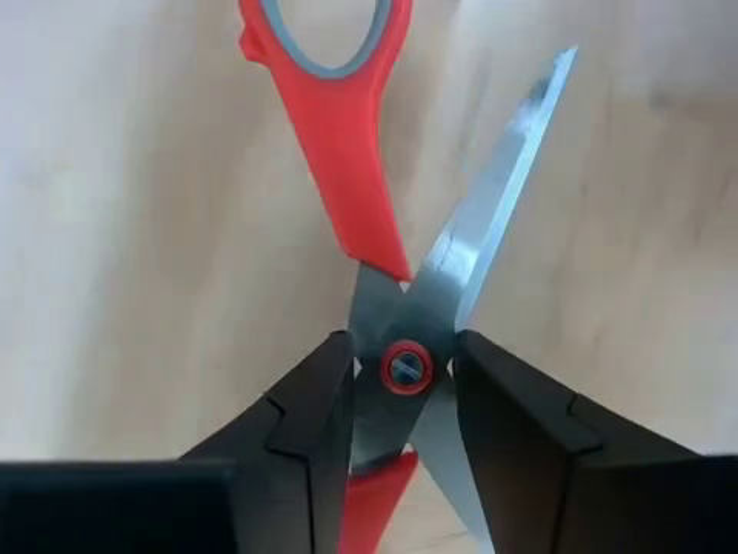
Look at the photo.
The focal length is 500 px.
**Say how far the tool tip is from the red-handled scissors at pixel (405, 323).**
9 millimeters

